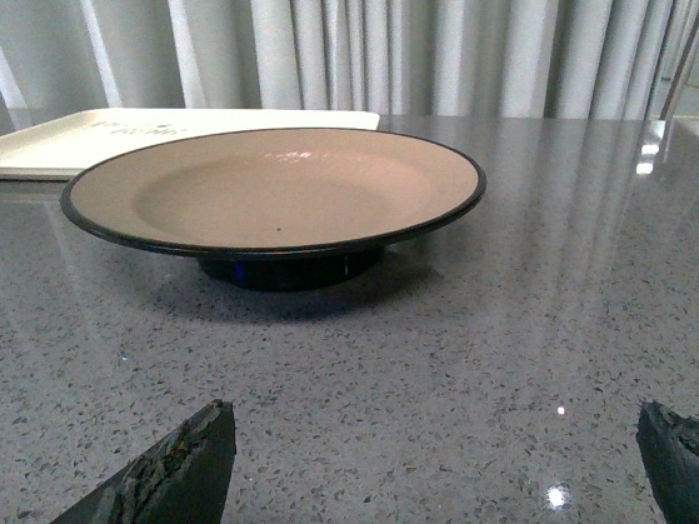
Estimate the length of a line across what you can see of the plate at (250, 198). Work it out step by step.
Actual size ≈ 19.3 cm
Opposite edges: (80, 227), (484, 184)
Apparent size = √((484 − 80)² + (227 − 184)²) = 406 px
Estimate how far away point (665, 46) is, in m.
0.625
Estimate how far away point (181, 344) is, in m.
0.217
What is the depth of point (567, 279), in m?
0.272
